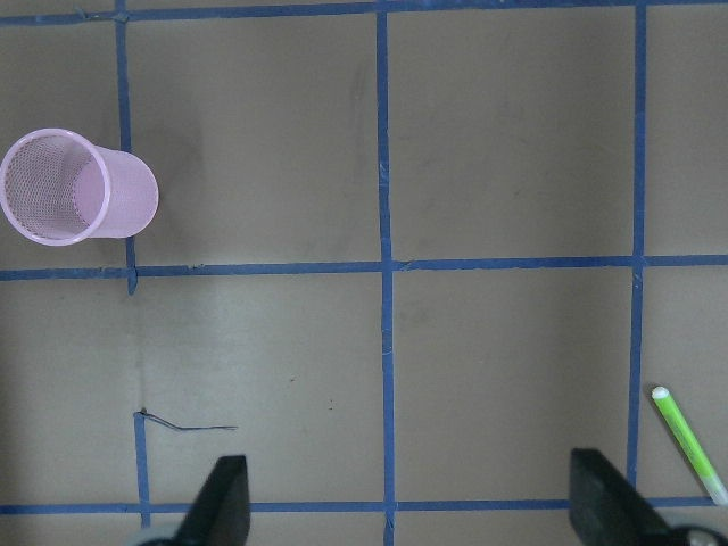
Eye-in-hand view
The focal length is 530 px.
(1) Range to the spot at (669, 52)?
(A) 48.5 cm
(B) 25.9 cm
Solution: A
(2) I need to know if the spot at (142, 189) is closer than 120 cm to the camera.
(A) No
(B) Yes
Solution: B
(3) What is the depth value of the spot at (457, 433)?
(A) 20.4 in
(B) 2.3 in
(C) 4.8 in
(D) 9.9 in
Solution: A
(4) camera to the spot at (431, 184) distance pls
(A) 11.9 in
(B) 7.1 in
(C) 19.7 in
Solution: C
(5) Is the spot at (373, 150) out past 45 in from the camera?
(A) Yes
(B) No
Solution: B
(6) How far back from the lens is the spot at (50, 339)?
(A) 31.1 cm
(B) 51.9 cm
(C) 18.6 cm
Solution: B
